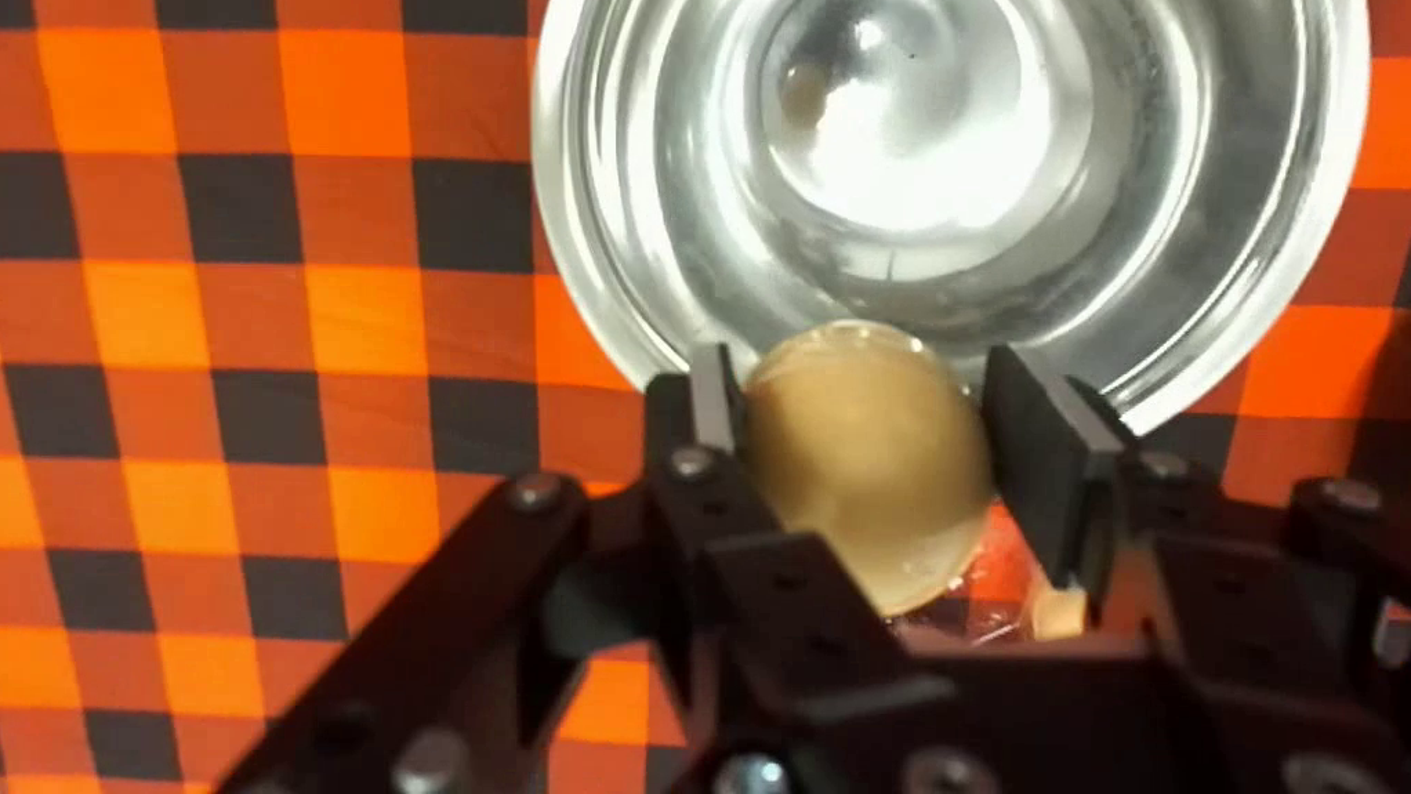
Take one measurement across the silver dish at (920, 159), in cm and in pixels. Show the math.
Actual size: about 20.5 cm
Edge pixels: (532, 117), (1366, 117)
Size in pixels = 1366 - 532 = 834 px
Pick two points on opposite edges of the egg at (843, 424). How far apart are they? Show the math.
Actual size: about 4.5 cm
Edge pixels: (768, 354), (982, 553)
Size in pixels = sqrt((982 - 768)^2 + (553 - 354)^2) = 292 px
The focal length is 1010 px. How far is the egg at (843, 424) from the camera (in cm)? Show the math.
Depth = focal length * actual size / size in pixels = 1010 * 4.5 / 292 = 15.6 cm
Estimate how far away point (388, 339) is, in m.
0.364
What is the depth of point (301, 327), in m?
0.366
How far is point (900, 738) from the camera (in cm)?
7.6
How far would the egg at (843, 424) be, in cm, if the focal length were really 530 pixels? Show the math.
Depth = focal length * actual size / size in pixels = 530 * 4.5 / 292 = 8.2 cm
